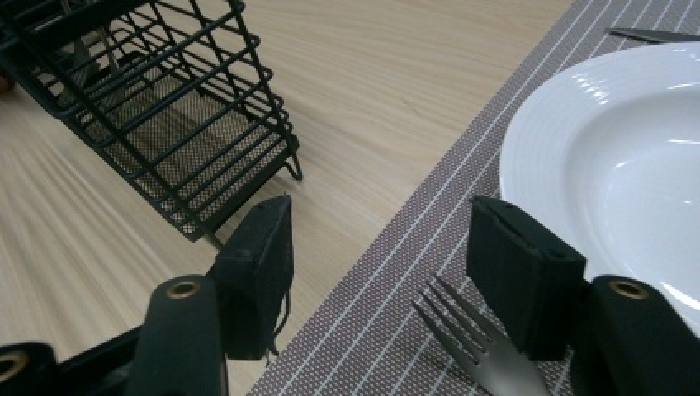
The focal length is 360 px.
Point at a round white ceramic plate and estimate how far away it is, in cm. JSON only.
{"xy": [601, 150], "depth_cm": 19.0}
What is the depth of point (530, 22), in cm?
29.4
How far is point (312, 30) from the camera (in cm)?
33.4
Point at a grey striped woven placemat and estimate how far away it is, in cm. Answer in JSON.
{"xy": [364, 350], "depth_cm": 16.3}
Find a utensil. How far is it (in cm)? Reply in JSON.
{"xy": [649, 35], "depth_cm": 25.8}
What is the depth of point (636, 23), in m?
0.272
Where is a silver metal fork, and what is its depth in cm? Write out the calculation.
Location: (497, 367)
Edge pixels: (460, 367), (497, 329)
Apparent size = √((497 − 460)² + (367 − 329)²) = 53 px
True size ≈ 2.3 cm
Distance from the camera = focal length × true size / apparent size = 360 × 2.3 / 53 = 15.6 cm
